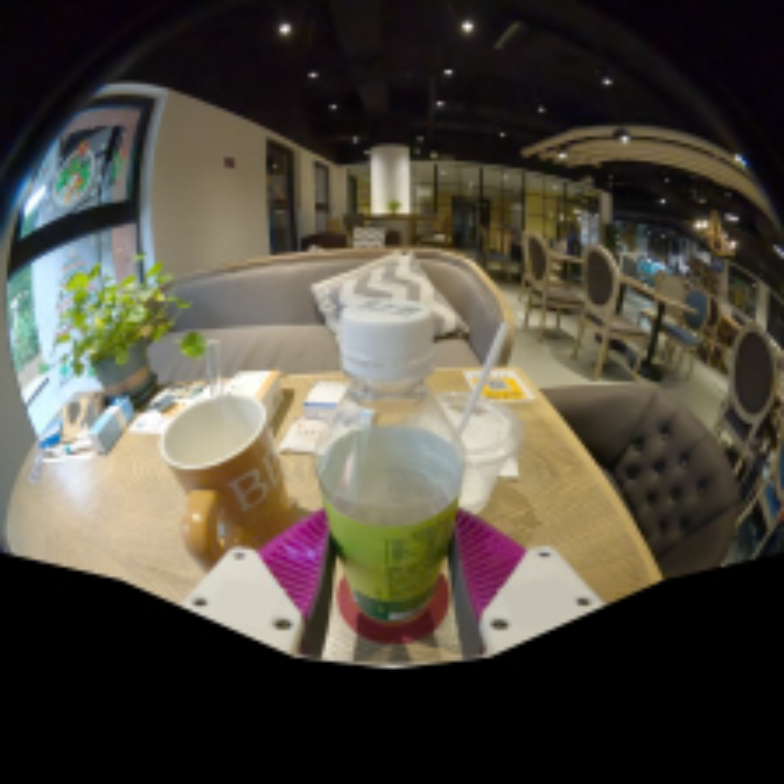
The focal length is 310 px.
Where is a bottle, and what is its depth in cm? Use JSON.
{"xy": [390, 460], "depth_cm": 8.8}
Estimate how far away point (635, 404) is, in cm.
57.7
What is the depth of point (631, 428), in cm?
57.9
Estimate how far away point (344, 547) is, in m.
0.109
